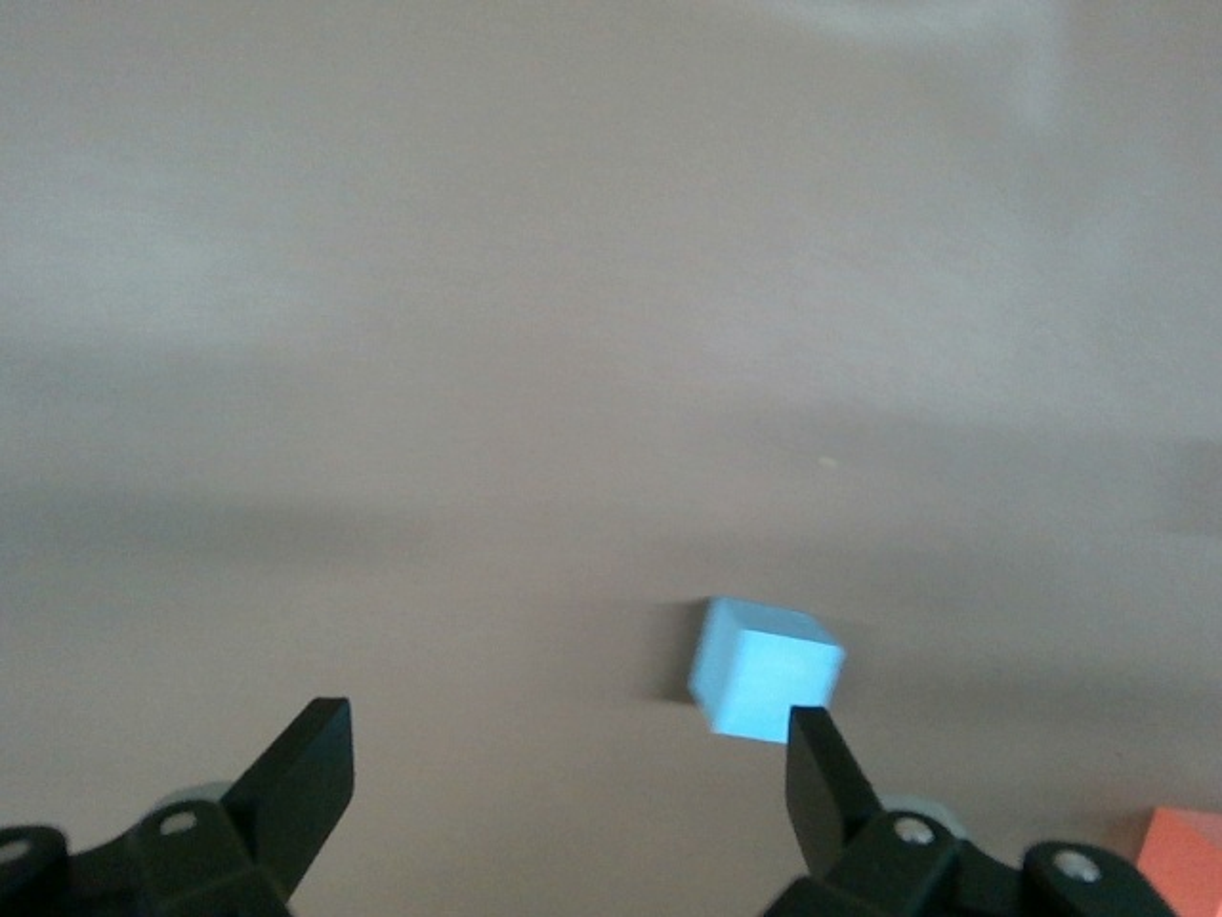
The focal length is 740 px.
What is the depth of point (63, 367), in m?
0.393
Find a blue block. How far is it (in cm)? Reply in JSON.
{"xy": [770, 660], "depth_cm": 39.5}
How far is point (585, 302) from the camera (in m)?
0.415
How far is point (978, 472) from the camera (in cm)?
45.3
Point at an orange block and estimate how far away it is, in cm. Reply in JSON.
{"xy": [1180, 851], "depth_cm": 47.9}
